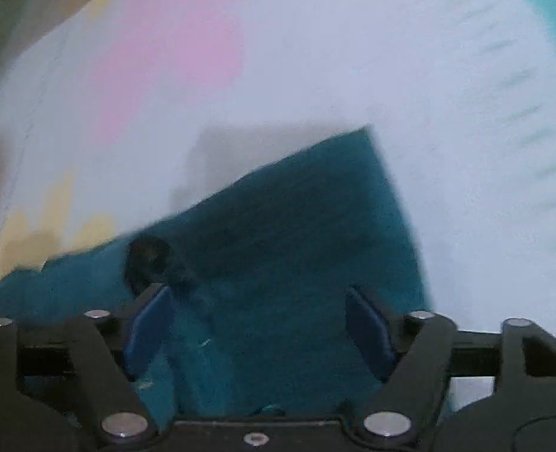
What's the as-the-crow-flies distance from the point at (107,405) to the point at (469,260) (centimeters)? I get 16.6 cm.
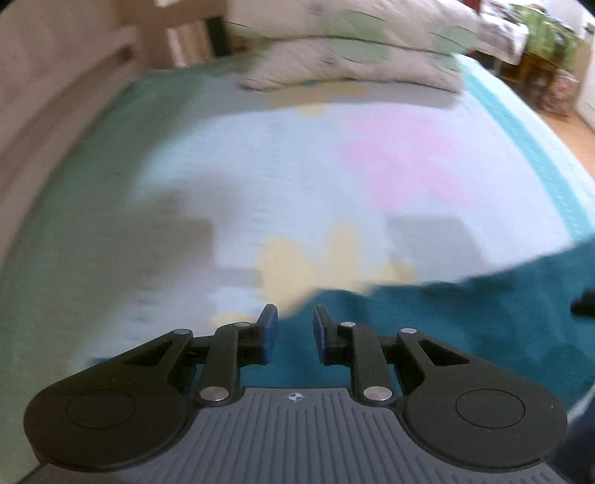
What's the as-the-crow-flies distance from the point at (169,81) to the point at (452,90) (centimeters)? I get 88.8 cm.
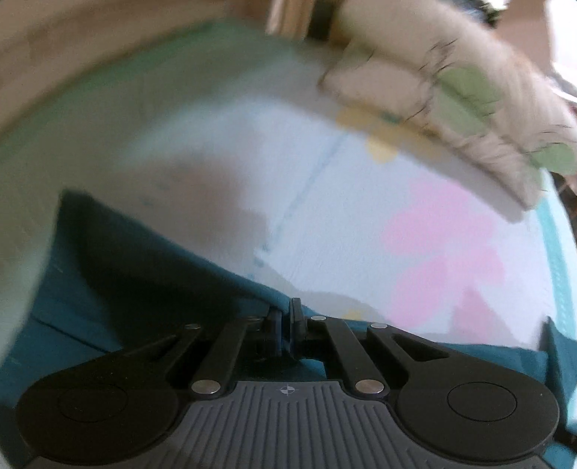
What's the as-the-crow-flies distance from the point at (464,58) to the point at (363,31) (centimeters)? I get 19.8 cm.
